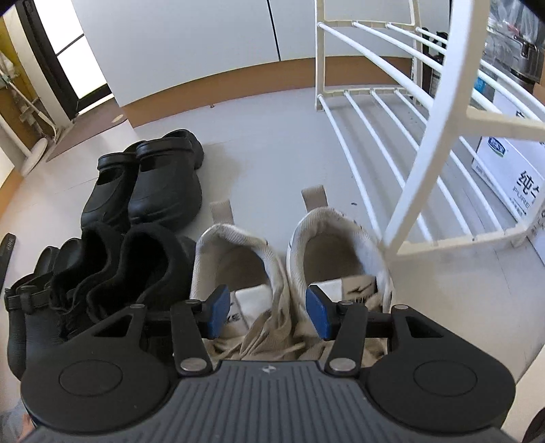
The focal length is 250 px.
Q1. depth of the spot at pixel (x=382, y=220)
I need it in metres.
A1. 0.352 m

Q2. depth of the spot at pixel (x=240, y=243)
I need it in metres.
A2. 0.242 m

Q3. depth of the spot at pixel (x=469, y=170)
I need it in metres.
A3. 0.373 m

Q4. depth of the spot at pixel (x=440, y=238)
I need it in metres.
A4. 0.313 m

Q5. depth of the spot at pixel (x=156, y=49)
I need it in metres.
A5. 0.487 m

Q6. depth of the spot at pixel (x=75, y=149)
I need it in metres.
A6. 0.759 m

